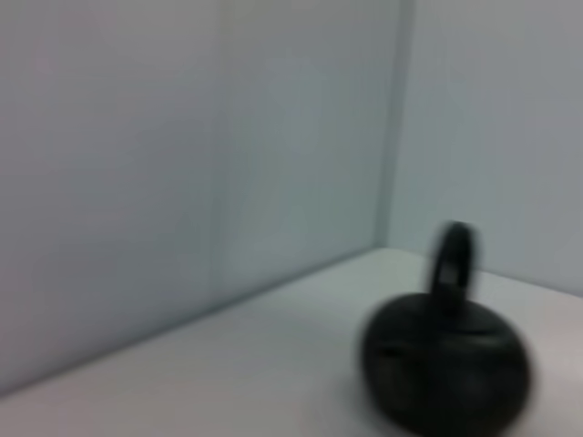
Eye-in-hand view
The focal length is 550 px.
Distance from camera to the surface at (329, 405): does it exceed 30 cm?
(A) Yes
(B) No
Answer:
(A)
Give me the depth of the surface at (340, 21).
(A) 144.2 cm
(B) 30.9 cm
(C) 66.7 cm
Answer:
(C)
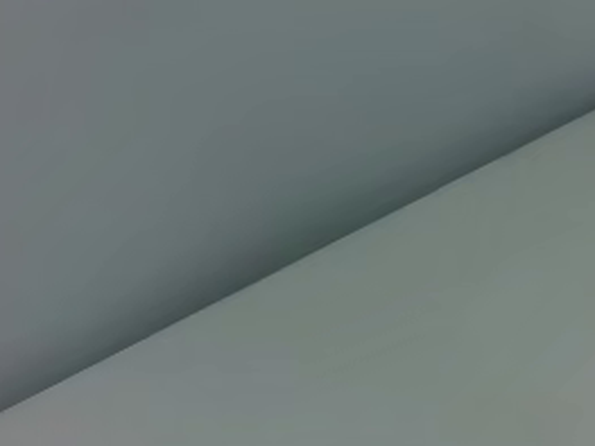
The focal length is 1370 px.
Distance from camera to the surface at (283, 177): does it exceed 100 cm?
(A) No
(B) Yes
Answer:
(A)
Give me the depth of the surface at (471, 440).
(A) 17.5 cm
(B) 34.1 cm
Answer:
(B)
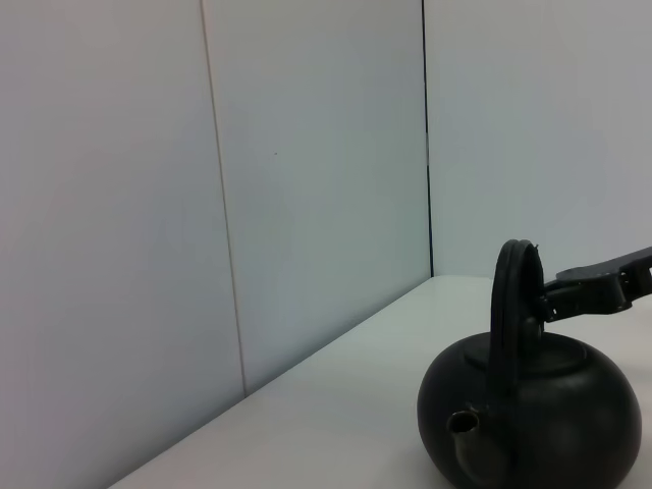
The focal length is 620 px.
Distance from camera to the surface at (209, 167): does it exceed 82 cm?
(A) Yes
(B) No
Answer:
(B)
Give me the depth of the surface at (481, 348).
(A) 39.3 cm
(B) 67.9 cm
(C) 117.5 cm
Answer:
(A)
